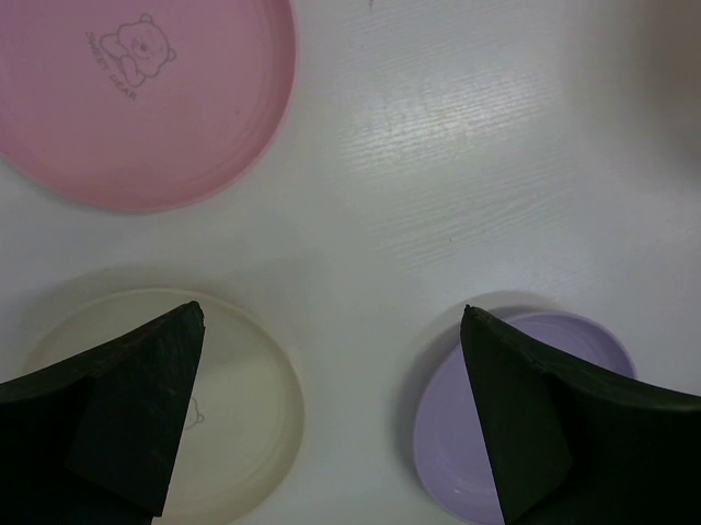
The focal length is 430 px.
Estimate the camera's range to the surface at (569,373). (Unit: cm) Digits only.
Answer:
8.6
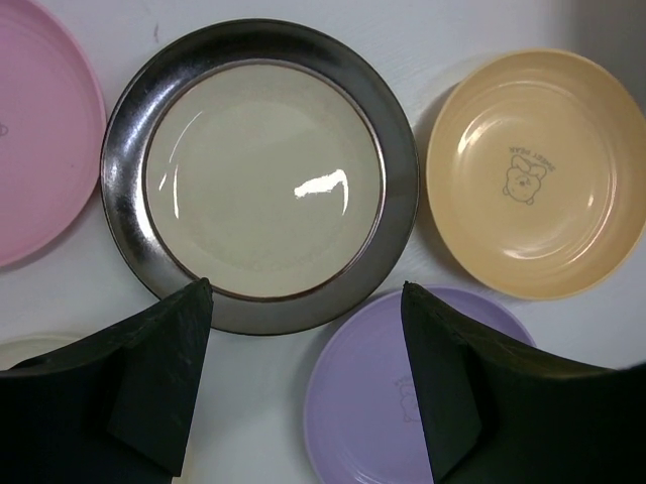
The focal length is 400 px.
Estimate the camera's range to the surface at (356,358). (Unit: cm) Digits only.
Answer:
31.2
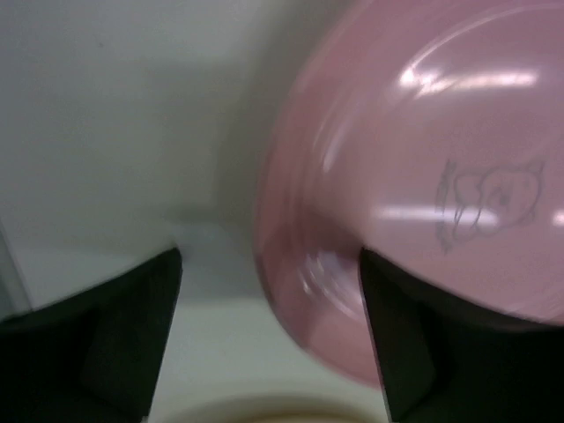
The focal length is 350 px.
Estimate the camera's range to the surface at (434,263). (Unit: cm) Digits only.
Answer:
15.0
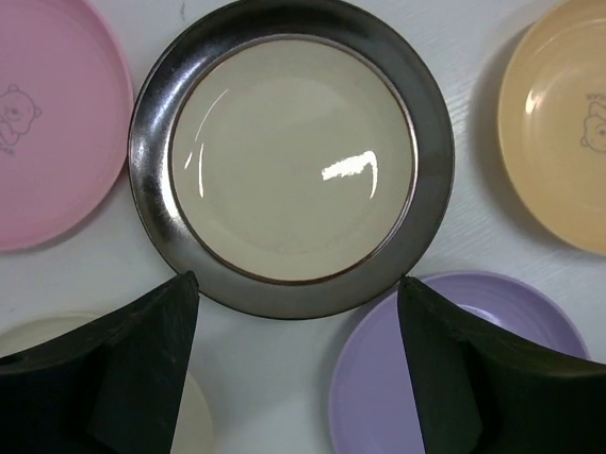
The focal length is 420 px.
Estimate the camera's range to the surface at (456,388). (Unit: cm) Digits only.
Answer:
8.7
